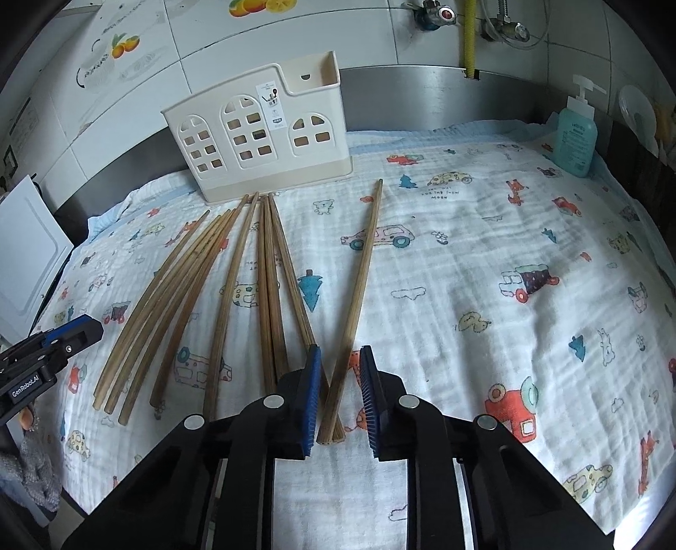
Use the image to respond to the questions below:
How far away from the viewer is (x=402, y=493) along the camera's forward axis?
0.296 feet

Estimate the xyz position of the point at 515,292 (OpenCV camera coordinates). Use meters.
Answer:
(0.118, 0.003, 0.143)

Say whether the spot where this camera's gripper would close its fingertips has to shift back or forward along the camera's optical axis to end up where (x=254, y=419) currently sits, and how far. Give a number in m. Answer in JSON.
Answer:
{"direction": "back", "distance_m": 0.061}

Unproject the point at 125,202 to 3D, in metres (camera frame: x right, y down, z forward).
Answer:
(-0.408, -0.165, 0.356)

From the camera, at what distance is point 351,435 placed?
0.374 feet

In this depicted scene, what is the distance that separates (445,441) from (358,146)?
1.172 feet

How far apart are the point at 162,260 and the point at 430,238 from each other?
267 millimetres

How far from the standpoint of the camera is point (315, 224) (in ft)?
0.724

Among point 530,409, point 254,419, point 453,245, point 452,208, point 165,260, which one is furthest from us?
point 165,260

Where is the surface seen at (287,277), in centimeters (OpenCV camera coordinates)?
(-3.5, -0.7, 17.8)

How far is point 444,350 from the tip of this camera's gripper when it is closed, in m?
0.058

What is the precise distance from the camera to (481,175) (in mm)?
233

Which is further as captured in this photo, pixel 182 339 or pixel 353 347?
pixel 182 339

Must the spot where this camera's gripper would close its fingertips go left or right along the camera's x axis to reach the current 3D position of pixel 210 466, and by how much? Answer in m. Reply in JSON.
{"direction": "left", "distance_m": 0.038}

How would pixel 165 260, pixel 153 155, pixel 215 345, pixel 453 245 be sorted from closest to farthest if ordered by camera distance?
pixel 215 345 → pixel 453 245 → pixel 165 260 → pixel 153 155

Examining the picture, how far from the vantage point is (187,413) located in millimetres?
130

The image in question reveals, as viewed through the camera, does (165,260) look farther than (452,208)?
Yes

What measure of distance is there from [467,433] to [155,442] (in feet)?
0.585

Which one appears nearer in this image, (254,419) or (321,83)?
(254,419)

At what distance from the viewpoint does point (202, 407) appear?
132 millimetres

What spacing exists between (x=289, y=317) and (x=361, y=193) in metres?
0.147

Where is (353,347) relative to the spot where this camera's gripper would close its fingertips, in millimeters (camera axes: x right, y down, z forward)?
(8, -3, 15)

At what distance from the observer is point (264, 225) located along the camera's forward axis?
222 millimetres

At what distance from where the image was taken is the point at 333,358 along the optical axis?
0.465 ft

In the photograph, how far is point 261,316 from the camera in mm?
162

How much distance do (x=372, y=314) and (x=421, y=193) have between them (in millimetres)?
141

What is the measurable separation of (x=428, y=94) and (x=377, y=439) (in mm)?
439
